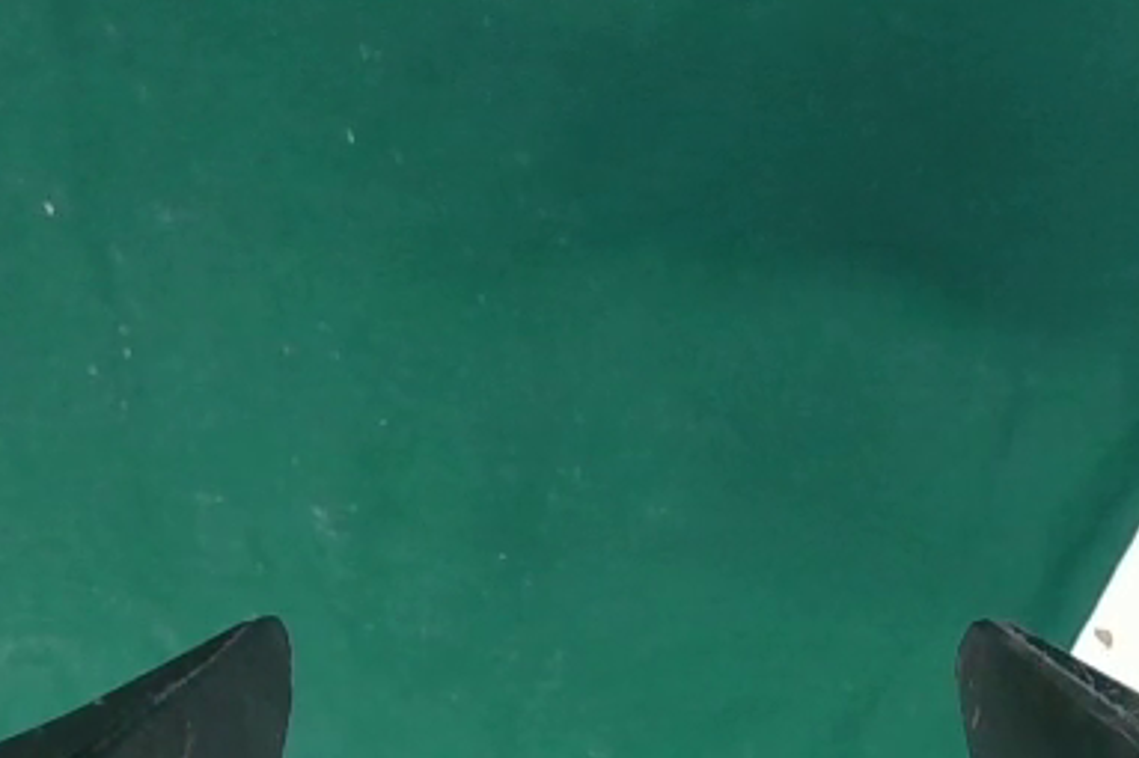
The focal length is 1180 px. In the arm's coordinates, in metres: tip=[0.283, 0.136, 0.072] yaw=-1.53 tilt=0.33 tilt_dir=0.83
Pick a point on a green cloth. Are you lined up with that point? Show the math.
Green cloth: at (626, 248)
Going straight down, the gripper lands at: (710, 396)
Gap right in the picture ≈ -0.014 m
Gap up in the picture ≈ 0.026 m
Picture right, in the arm's axes = (cos(yaw), sin(yaw)) = (cos(-1.53), sin(-1.53)) = (0.041, -0.999)
Picture up, in the arm's axes = (-sin(yaw), cos(yaw)) = (0.999, 0.041)
Move = gap right × picture right + gap up × picture up = -0.014 × (0.041, -0.999) + 0.026 × (0.999, 0.041) = (0.025, 0.015) m
New position = tip + move = (0.283, 0.136) + (0.025, 0.015) = (0.308, 0.151) m
Length of the move = √(0.025² + 0.015²) = 0.029 m
Lined up (within 0.02 m)? 0.029 ≥ 0.02, so no
